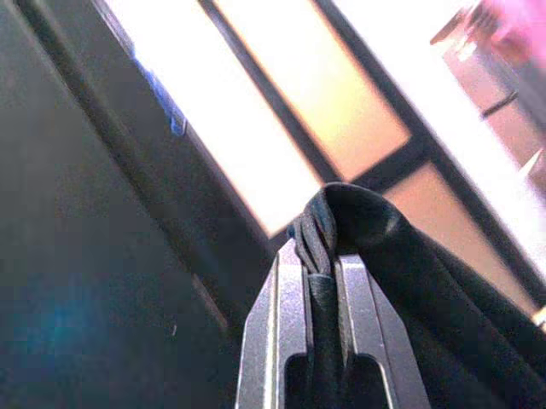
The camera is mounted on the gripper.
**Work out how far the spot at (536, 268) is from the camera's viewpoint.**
about 103.7 centimeters

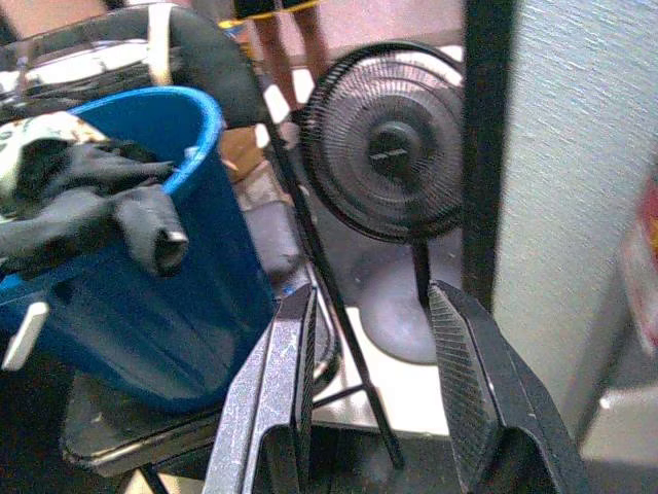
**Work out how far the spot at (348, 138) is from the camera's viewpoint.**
about 73.4 centimeters

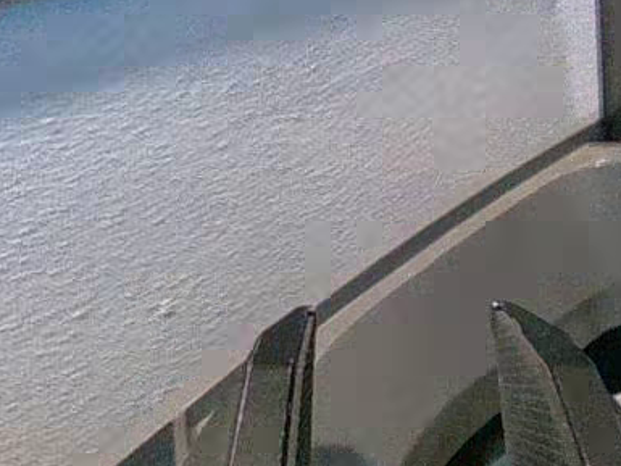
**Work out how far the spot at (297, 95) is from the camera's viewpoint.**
about 45.5 centimeters

